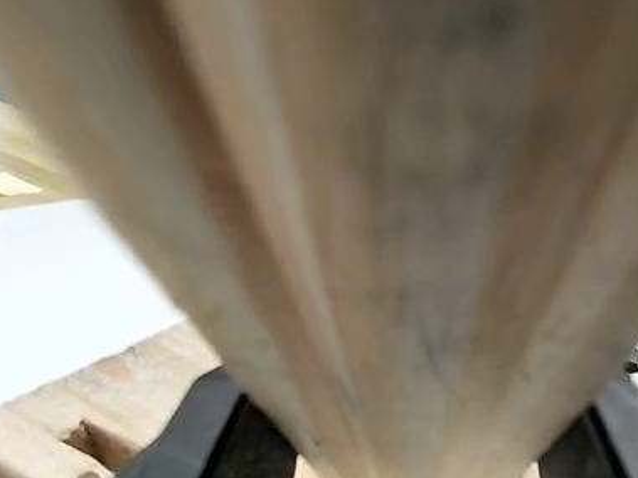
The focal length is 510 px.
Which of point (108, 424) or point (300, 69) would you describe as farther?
point (108, 424)

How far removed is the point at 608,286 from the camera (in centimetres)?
4.6

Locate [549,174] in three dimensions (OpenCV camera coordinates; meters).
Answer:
(0.019, -0.005, 0.040)

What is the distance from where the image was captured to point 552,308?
0.049m

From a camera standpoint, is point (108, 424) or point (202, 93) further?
point (108, 424)

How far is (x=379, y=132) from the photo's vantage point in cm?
3.9

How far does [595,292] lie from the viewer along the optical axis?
46 millimetres

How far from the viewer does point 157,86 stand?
0.042m

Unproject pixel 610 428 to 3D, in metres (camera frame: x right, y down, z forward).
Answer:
(0.037, 0.024, 0.057)

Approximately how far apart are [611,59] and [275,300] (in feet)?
0.121

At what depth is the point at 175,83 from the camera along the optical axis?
0.042 meters

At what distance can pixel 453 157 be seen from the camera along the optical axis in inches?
1.54

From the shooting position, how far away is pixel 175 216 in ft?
0.156

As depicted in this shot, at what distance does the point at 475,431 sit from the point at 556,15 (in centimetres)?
4.9

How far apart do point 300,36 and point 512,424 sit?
0.171ft

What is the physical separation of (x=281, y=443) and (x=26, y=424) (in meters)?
0.181

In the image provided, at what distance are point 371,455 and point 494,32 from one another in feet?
0.188

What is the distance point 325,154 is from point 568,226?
22 mm

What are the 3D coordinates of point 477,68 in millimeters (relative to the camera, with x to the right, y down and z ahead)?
(11, -12, 36)

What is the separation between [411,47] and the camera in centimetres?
3.6
